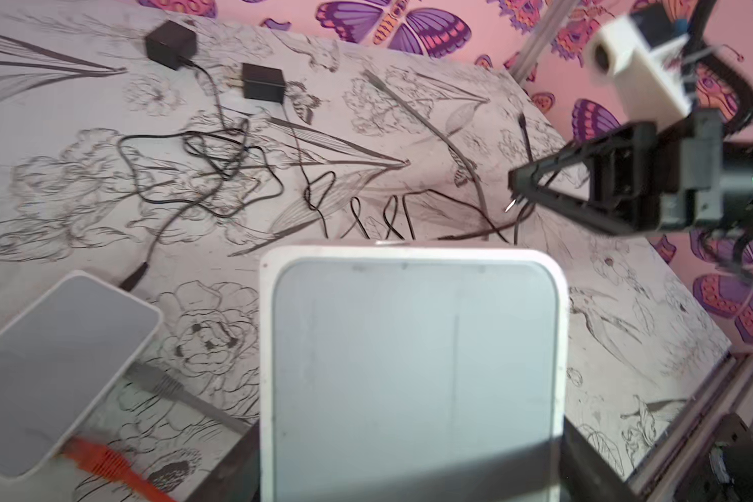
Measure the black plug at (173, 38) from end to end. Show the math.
Physical size ≈ 5.2 cm
Opposite edges: (161, 63), (180, 25)
Size in pixels = √((180 − 161)² + (63 − 25)²) = 42 px
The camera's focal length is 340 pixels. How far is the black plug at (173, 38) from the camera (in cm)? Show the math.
Depth = focal length × physical size / size in pixels = 340 × 5.2 / 42 = 42.1 cm
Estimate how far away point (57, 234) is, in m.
0.26
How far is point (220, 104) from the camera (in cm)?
40.4
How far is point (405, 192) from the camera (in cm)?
45.0
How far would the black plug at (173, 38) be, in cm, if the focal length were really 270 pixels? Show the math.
Depth = focal length × physical size / size in pixels = 270 × 5.2 / 42 = 33.4 cm
